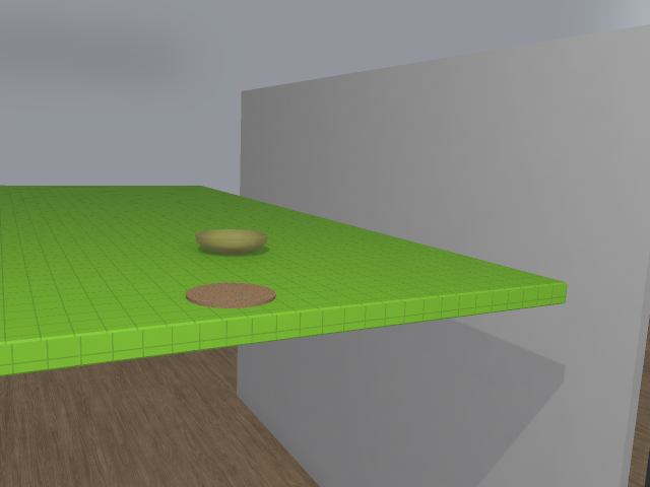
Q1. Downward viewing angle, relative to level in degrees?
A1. 9

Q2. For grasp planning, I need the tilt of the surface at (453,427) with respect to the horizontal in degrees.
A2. 90

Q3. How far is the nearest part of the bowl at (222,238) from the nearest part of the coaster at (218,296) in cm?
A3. 17.0

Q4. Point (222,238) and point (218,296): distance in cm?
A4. 33.5

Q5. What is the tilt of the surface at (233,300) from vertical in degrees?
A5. 88

